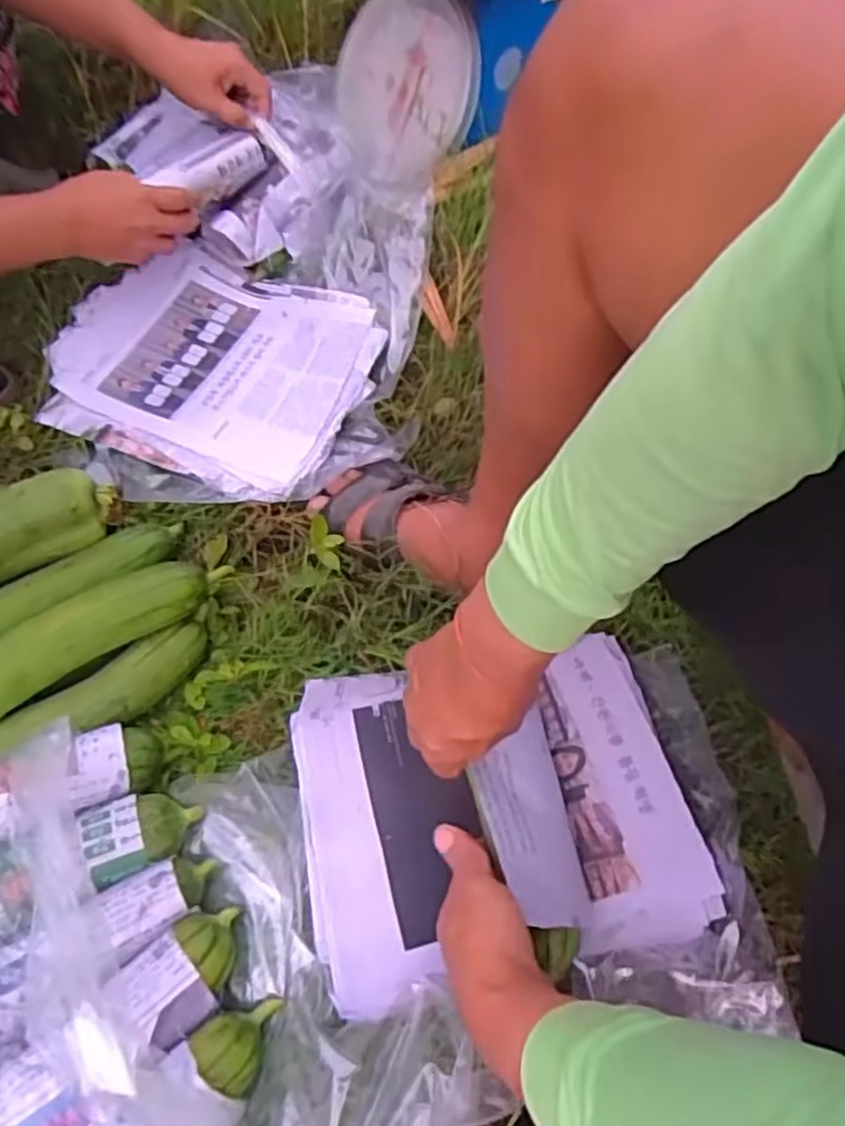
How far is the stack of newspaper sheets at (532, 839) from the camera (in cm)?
55.2
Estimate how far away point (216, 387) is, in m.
0.74
